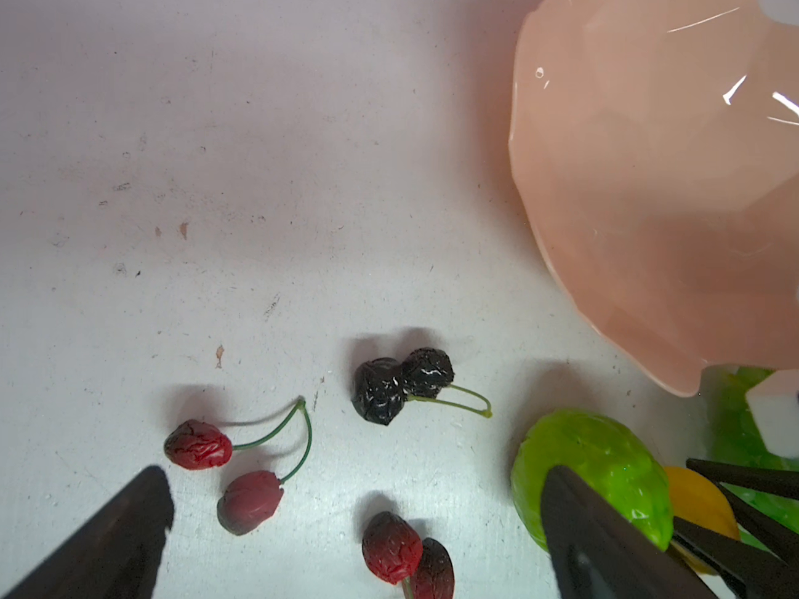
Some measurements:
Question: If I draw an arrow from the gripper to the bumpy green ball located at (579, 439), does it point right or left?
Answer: Right.

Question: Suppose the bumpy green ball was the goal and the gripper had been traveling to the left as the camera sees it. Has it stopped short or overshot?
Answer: Overshot.

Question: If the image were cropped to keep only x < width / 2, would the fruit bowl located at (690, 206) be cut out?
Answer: Yes.

